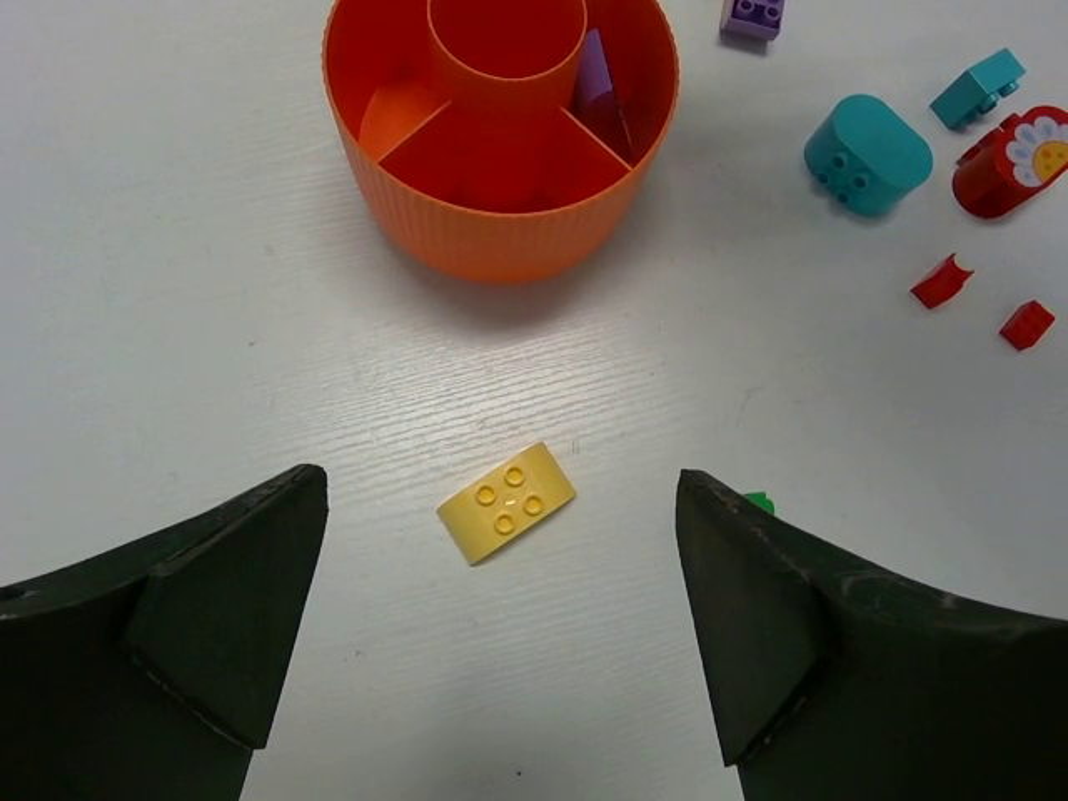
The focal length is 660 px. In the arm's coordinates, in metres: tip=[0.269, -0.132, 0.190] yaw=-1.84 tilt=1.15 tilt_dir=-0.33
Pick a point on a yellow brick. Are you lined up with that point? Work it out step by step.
Yellow brick: at (528, 488)
Going straight down, the gripper lands at: (472, 533)
Offset right in the image ≈ 0.026 m
Offset up in the image ≈ 0.022 m
Image right, in the arm's axes = (cos(yaw), sin(yaw)) = (cos(-1.84), sin(-1.84)) = (-0.266, -0.964)
Image up, in the arm's axes = (-sin(yaw), cos(yaw)) = (0.964, -0.266)
Move = offset right × image right + offset up × image up = 0.026 × (-0.266, -0.964) + 0.022 × (0.964, -0.266) = (0.014, -0.031) m
Goal = tip + move = (0.269, -0.132) + (0.014, -0.031) = (0.283, -0.163) m
Length of the move = √(0.014² + (-0.031)²) = 0.034 m
Lined up (within 0.02 m)? 0.034 ≥ 0.02, so no
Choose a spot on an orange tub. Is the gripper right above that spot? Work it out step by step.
Orange tub: at (479, 174)
Going straight down, the gripper lands at: (472, 533)
Offset right in the image ≈ -0.001 m
Offset up in the image ≈ 0.163 m
Image right, in the arm's axes = (cos(yaw), sin(yaw)) = (cos(-1.84), sin(-1.84)) = (-0.266, -0.964)
Image up, in the arm's axes = (-sin(yaw), cos(yaw)) = (0.964, -0.266)
Move = offset right × image right + offset up × image up = -0.001 × (-0.266, -0.964) + 0.163 × (0.964, -0.266) = (0.157, -0.042) m
Goal = tip + move = (0.269, -0.132) + (0.157, -0.042) = (0.426, -0.174) m
Length of the move = √(0.157² + (-0.042)²) = 0.163 m
Lined up (within 0.02 m)? 0.163 ≥ 0.02, so no
